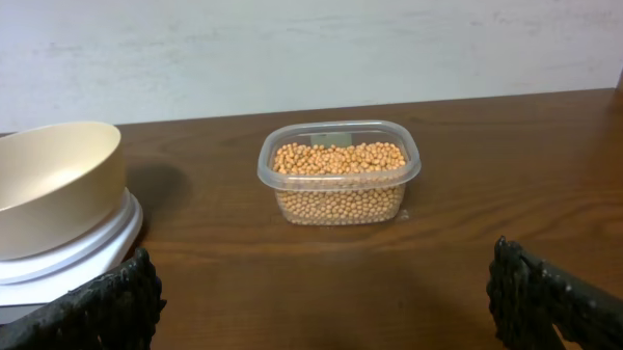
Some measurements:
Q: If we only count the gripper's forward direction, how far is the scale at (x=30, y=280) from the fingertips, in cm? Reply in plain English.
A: Depth-wise, along the approach, the scale at (x=30, y=280) lies in front of the fingers by 14.5 cm.
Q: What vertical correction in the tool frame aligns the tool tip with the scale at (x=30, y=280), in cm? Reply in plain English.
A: The TCP, moving up or down in the end effector's frame to center on the scale at (x=30, y=280), needs to go 14.2 cm down.
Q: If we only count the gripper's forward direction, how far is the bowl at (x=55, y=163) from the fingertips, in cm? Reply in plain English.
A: Depth-wise, along the approach, the bowl at (x=55, y=163) lies in front of the fingers by 26.6 cm.
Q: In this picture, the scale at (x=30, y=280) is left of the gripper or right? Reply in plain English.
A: Compared with the jaws, the scale at (x=30, y=280) is off to the left.
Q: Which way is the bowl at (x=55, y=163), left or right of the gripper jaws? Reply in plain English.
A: To grasp the bowl at (x=55, y=163), the jaws have to slide left.
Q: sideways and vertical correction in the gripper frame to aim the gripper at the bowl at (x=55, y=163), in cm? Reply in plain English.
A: The sideways and vertical offset from the gripper's axis to the bowl at (x=55, y=163) is 29.5 cm left and 8.7 cm down.
